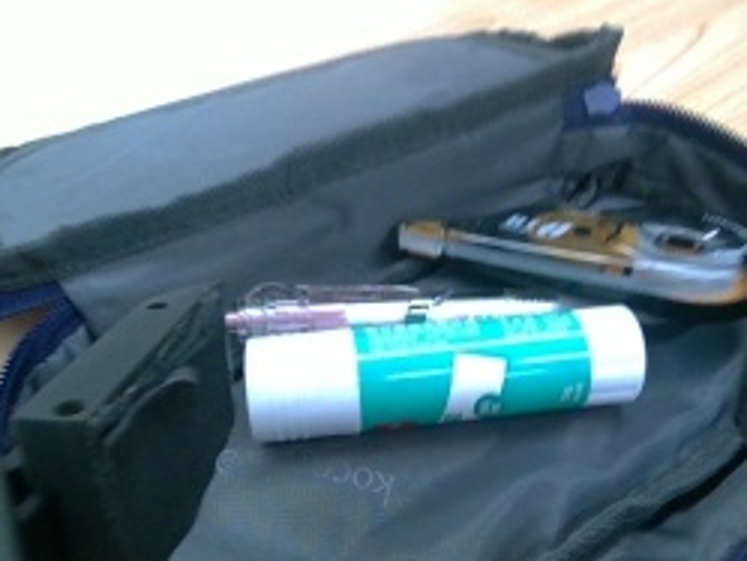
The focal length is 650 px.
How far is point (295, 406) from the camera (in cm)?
15.0
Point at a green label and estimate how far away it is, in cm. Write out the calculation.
Pixel: (457, 370)
Edges: (361, 378), (588, 361)
Size in the image = √((588 - 361)² + (378 - 361)²) = 228 px
Physical size ≈ 5.6 cm
Depth = focal length × physical size / size in the image = 650 × 5.6 / 228 = 16.0 cm
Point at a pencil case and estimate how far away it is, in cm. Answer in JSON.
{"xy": [544, 541], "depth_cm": 14.5}
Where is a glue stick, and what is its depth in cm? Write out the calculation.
Pixel: (355, 379)
Edges: (246, 391), (643, 351)
Size in the image = √((643 - 246)² + (391 - 351)²) = 399 px
Physical size ≈ 9.6 cm
Depth = focal length × physical size / size in the image = 650 × 9.6 / 399 = 15.6 cm
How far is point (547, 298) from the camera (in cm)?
17.7
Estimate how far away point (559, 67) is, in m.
0.194
